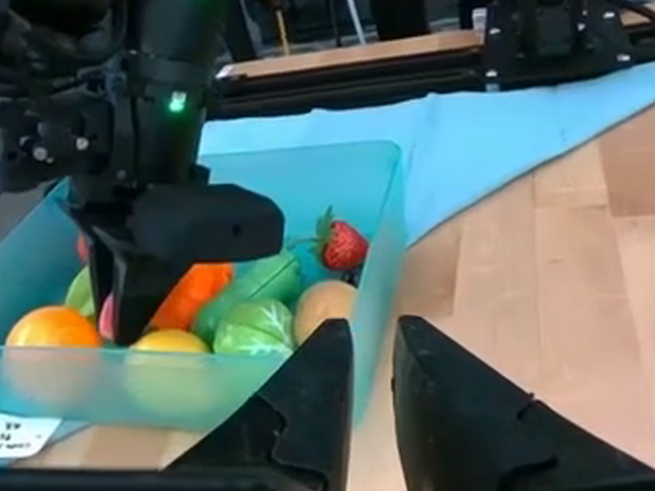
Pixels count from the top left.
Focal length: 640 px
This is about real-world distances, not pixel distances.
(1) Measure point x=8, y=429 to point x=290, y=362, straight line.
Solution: About 334 mm apart.
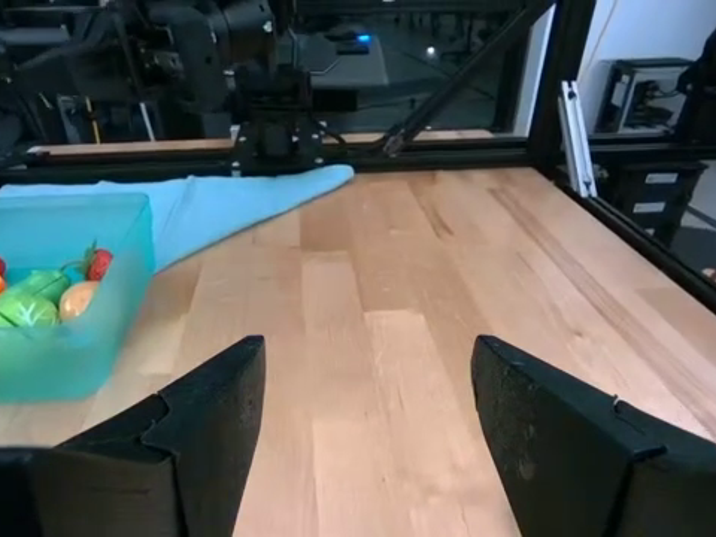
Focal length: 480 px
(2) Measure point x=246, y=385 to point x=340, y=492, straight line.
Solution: About 191 mm apart.
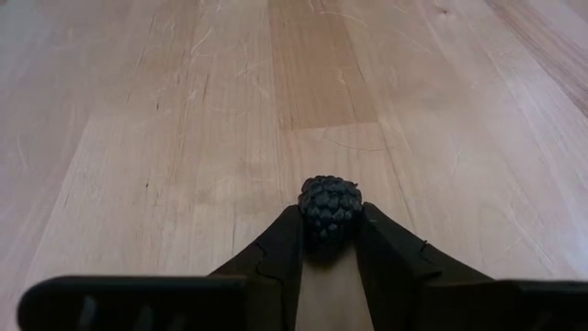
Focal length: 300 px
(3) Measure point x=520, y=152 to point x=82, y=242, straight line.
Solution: About 178 mm apart.
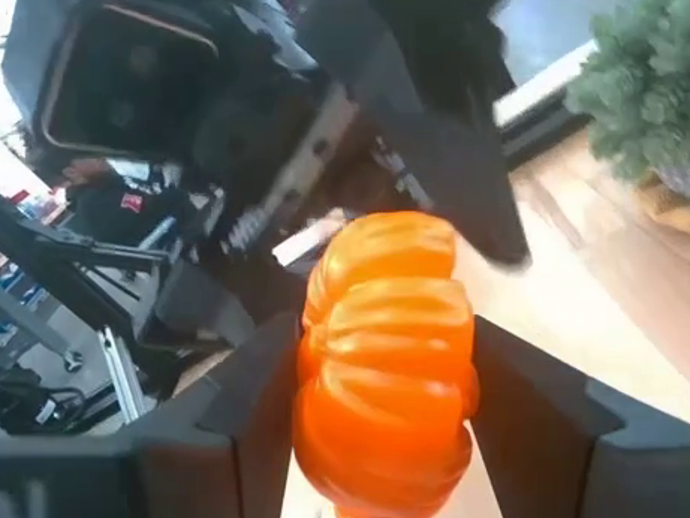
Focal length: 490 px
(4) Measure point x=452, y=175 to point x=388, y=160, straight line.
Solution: About 54 mm apart.
